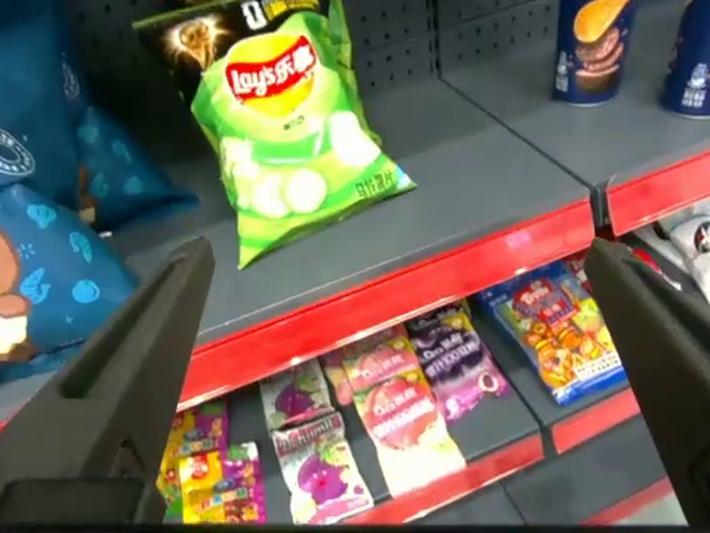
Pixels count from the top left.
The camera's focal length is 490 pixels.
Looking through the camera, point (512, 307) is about eighty-one centimetres away.
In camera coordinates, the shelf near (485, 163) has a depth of forty-six centimetres.
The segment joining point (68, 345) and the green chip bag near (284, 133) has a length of twenty-three centimetres.
